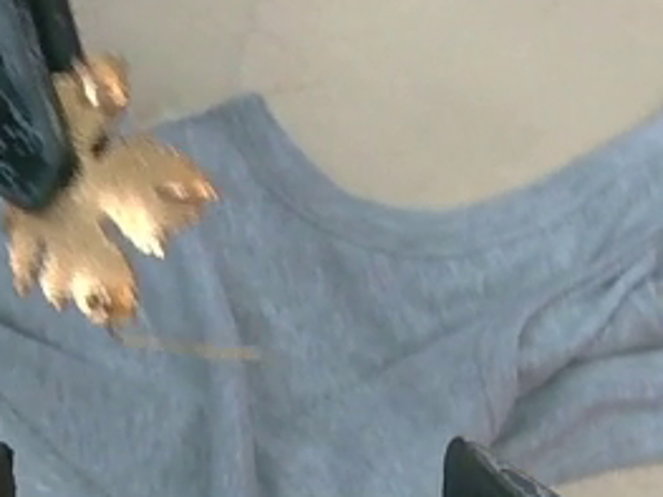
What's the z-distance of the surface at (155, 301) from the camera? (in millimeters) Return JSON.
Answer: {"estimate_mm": 396}
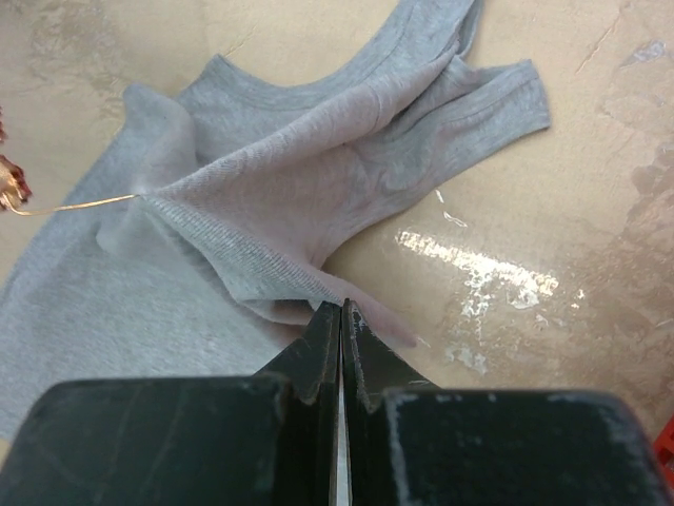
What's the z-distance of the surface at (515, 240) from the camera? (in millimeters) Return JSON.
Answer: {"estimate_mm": 274}
